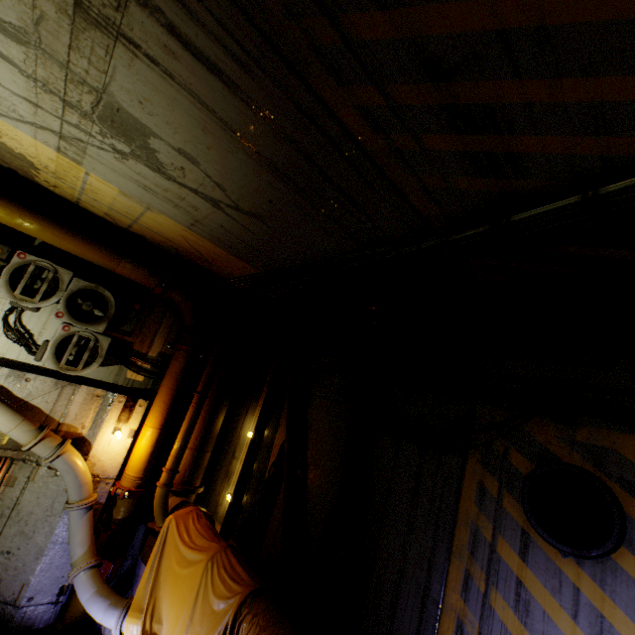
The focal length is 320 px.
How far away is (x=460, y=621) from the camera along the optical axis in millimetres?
3477

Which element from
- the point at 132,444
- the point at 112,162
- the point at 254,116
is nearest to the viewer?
the point at 254,116

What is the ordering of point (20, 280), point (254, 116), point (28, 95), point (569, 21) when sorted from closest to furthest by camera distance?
point (569, 21), point (254, 116), point (28, 95), point (20, 280)

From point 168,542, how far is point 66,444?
246cm

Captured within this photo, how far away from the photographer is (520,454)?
3.68m

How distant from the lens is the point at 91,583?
16.9 ft

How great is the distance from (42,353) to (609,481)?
8440mm

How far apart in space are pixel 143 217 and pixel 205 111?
3.43 metres

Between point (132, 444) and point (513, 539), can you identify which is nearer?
point (513, 539)

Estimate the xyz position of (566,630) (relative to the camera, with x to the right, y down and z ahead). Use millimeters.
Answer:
(2293, 2888, 2930)

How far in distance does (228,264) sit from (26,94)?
3682 millimetres

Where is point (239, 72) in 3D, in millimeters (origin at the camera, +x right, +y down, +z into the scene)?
(-595, -1869, 2426)

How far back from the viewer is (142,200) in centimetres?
500

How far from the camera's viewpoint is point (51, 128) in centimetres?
387

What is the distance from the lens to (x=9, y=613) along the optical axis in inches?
211

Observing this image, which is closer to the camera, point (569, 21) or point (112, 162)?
point (569, 21)

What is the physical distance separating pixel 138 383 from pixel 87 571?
10.6 feet

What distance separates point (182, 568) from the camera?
5074mm

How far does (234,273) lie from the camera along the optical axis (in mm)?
7055

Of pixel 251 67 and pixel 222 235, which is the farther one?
pixel 222 235

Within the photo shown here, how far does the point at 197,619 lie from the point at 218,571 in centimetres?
60

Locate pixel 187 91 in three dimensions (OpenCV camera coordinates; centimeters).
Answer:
(-113, -195, 274)

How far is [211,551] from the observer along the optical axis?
4.94m
